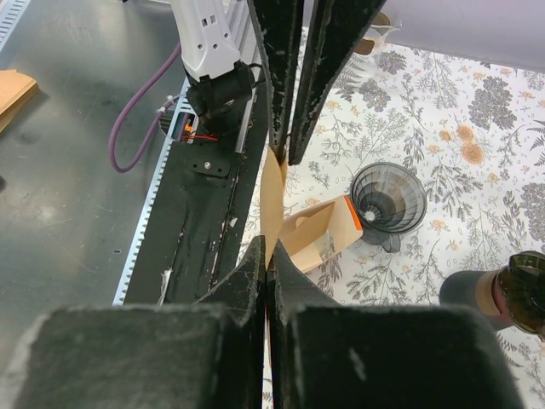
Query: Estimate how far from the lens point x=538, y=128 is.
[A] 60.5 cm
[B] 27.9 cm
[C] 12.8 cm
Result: A
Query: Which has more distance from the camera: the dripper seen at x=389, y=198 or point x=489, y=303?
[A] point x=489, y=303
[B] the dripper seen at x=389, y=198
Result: B
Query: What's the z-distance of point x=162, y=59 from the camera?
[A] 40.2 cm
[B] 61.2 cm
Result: B
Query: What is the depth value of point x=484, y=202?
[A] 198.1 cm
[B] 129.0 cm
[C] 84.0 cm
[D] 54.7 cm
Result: D
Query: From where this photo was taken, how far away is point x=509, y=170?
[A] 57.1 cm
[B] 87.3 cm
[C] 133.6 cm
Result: A
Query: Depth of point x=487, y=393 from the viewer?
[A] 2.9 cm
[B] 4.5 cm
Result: A
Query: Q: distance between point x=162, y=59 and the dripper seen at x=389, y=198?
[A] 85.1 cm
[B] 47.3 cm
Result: B
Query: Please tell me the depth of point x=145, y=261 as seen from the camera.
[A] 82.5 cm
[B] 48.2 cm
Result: B
